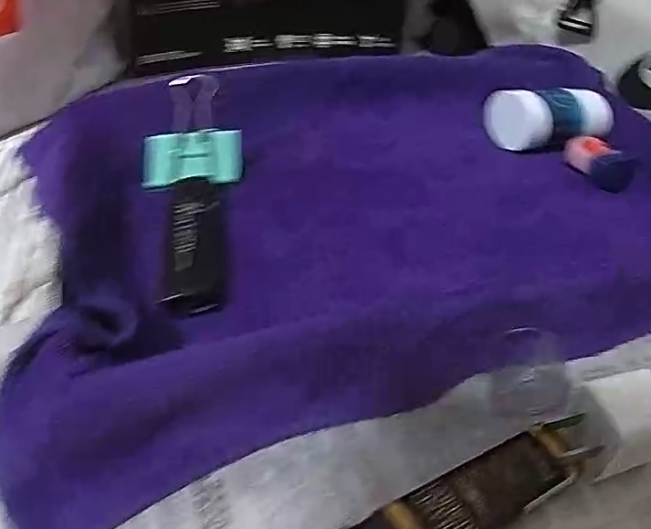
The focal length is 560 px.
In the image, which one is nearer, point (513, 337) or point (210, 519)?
point (210, 519)

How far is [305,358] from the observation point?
0.150 m

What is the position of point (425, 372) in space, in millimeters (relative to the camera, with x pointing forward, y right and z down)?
(165, 30, 32)

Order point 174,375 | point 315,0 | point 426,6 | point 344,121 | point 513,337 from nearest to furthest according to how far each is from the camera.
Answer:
point 174,375, point 513,337, point 344,121, point 315,0, point 426,6

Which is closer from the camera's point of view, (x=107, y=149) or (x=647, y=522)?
(x=647, y=522)

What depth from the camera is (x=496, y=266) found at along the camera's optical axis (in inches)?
8.95

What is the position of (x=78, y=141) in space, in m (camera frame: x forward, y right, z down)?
(0.249, -0.117, -0.065)

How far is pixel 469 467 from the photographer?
14.8 cm

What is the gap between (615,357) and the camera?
197mm

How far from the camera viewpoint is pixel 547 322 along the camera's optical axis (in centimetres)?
17.5

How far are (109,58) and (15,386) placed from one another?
313mm

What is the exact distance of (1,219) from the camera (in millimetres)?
260

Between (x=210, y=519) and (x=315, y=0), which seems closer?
(x=210, y=519)

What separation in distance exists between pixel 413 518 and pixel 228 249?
12.9 centimetres

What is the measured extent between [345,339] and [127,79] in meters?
0.334

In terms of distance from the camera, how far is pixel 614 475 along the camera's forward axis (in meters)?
0.157

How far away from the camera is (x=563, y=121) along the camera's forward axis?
300 millimetres

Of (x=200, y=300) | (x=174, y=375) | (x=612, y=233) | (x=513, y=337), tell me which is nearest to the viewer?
(x=174, y=375)

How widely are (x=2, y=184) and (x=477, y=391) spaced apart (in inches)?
10.95

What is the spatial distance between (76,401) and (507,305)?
12.5 centimetres

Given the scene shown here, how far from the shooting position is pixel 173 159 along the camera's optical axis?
25.9 centimetres

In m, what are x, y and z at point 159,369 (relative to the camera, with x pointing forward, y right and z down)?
(0.138, -0.043, 0.025)

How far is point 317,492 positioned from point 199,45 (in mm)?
347
